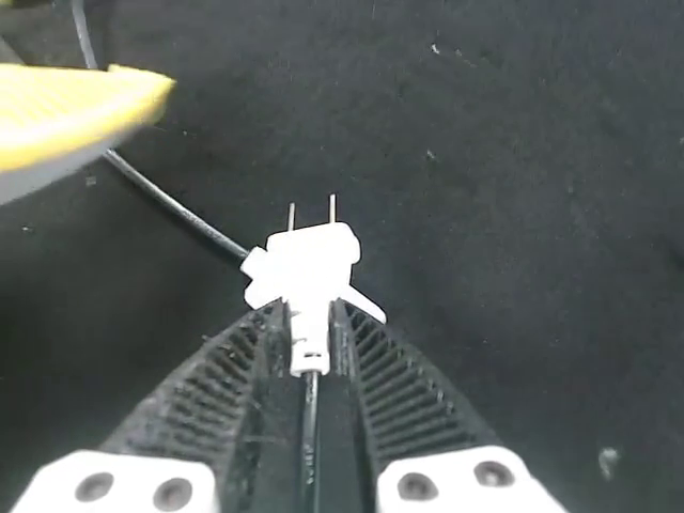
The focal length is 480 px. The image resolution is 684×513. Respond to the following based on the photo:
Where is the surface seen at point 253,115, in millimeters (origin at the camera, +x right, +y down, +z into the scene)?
(-34, -55, 201)

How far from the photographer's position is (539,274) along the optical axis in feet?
0.702

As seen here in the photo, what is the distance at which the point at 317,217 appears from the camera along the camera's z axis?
205 mm

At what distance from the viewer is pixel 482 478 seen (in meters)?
0.075

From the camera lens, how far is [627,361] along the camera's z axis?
0.715ft

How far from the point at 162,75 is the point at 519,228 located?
163 mm

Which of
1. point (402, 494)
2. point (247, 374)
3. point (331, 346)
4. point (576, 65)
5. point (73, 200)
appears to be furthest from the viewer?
point (576, 65)

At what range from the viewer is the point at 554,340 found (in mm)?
214

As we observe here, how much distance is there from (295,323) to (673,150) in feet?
0.660

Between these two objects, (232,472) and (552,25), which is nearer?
(232,472)

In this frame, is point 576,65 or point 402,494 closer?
point 402,494

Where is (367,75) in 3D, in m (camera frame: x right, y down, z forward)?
(0.013, -0.074, 0.206)

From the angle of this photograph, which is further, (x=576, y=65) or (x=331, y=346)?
(x=576, y=65)

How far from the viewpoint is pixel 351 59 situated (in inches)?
8.08

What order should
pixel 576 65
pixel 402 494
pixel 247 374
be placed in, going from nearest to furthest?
pixel 402 494, pixel 247 374, pixel 576 65

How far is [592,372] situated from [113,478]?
20.6cm

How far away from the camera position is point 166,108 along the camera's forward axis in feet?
0.648

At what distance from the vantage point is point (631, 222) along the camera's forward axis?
8.59 inches

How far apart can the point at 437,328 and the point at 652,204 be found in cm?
11.3

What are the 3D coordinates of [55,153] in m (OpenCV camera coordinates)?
(-0.058, -0.020, 0.101)

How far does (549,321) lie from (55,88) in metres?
0.201

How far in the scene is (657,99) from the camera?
22.0 centimetres

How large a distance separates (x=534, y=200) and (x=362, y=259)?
8.0 cm
